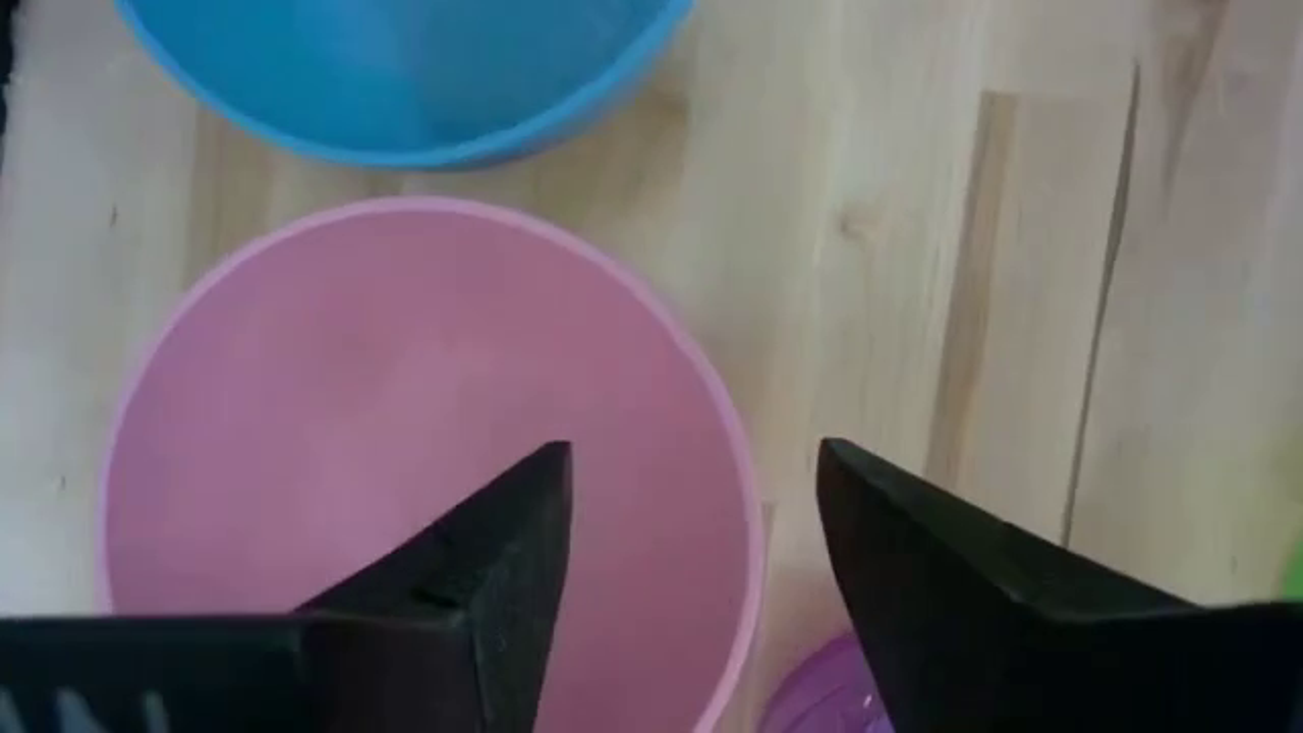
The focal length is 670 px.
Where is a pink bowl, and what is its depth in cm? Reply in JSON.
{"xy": [418, 336], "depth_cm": 20.2}
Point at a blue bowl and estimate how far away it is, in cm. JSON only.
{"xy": [377, 82], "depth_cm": 20.2}
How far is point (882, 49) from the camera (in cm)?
20.1
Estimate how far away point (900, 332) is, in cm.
20.4
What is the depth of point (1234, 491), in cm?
19.8
